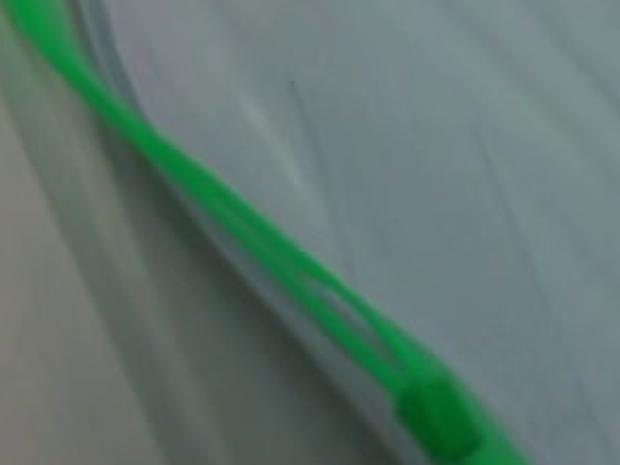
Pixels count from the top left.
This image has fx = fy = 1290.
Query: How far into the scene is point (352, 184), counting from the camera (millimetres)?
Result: approximately 285 millimetres
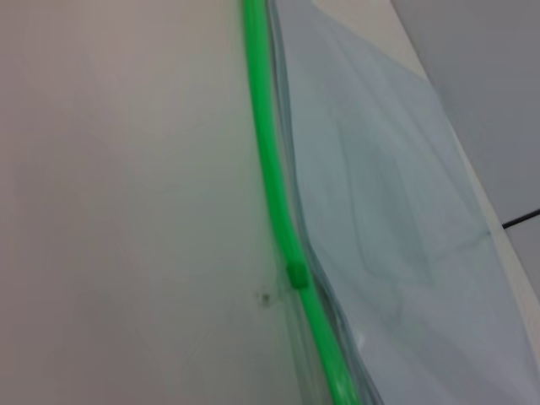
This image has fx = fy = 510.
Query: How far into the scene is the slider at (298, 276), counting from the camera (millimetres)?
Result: approximately 241 millimetres
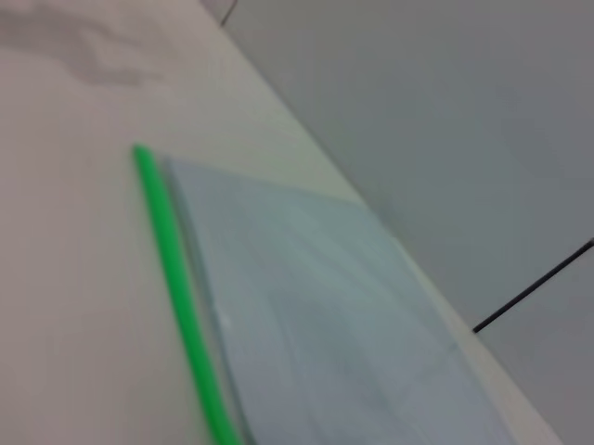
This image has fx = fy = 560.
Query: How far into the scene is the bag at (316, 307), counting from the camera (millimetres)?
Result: approximately 365 millimetres
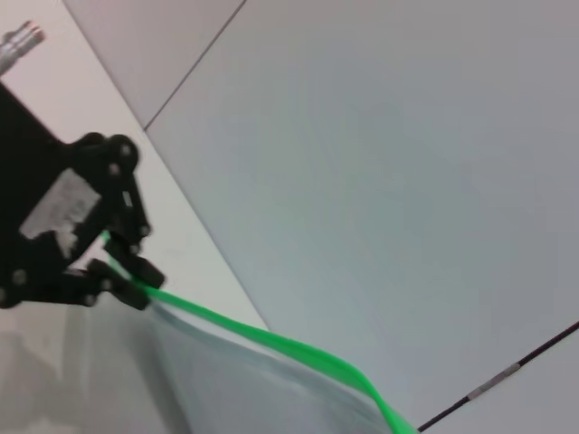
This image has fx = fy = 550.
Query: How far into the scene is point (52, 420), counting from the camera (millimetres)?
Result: approximately 311 millimetres
